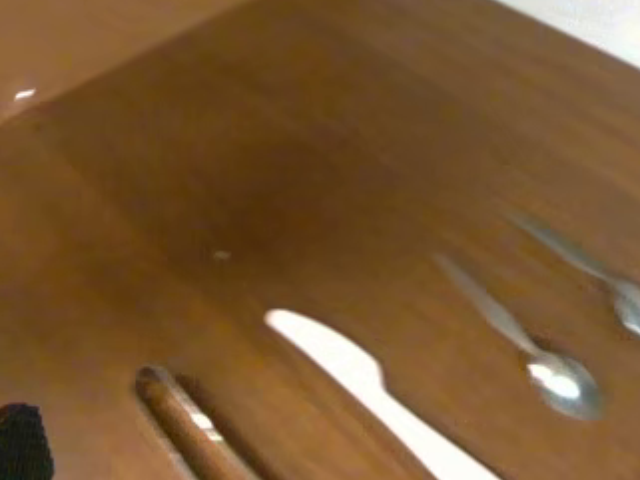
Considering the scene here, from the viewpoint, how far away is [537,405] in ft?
1.191

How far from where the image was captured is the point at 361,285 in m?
0.419

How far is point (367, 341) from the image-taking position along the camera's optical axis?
15.51 inches

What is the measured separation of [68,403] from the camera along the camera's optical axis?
0.380m

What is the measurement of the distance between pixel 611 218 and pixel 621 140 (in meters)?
0.084

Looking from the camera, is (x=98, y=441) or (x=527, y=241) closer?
(x=98, y=441)

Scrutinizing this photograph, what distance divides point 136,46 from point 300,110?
17.2 centimetres

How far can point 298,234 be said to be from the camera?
0.449 meters

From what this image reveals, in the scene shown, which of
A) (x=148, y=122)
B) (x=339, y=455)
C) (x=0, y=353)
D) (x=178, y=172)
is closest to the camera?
(x=339, y=455)

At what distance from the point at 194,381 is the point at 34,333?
10.7 cm

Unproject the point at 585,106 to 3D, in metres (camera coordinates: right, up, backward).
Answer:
(0.220, 0.111, -0.518)

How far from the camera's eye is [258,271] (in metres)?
0.430

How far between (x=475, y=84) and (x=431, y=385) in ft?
0.922

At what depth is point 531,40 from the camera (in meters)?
0.578

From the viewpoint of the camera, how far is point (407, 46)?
1.899 ft

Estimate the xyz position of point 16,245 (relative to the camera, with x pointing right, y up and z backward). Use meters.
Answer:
(-0.205, -0.004, -0.453)

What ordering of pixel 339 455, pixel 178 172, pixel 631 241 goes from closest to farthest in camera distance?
pixel 339 455 → pixel 631 241 → pixel 178 172

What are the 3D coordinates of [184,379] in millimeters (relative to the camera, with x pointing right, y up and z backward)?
(-78, -81, -386)

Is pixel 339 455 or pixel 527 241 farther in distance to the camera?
pixel 527 241

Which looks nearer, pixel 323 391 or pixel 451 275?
pixel 323 391

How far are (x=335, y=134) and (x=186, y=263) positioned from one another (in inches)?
6.26

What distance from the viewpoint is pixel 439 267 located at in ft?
1.394

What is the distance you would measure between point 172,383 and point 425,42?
0.377m
